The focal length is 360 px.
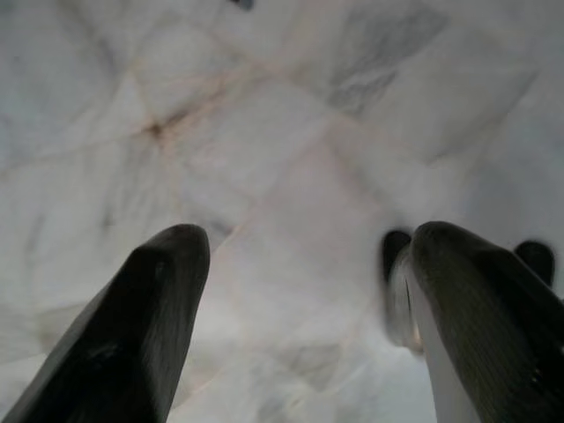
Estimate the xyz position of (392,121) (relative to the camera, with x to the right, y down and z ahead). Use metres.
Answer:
(0.199, -0.165, 0.654)

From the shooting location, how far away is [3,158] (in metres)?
0.854

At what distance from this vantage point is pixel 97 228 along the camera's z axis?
31.24 inches

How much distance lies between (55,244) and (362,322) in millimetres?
709

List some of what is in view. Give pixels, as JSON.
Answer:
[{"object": "marble floor", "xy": [264, 107]}]

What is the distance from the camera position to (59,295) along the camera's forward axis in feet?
2.699

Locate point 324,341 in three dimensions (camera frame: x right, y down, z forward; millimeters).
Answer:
(76, 247, 668)

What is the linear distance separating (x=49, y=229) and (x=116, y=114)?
315mm

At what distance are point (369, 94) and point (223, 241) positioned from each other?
39.6 cm

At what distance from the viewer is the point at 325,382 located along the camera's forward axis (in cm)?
66.9

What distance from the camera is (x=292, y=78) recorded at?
684 mm

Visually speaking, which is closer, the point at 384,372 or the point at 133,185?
the point at 384,372

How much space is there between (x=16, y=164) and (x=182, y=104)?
460mm

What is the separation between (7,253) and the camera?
0.846 metres

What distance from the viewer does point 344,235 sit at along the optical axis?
0.663 meters

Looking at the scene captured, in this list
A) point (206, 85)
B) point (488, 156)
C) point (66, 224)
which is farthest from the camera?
point (66, 224)

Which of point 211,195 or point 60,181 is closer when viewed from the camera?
point 211,195

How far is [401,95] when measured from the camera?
0.653 meters
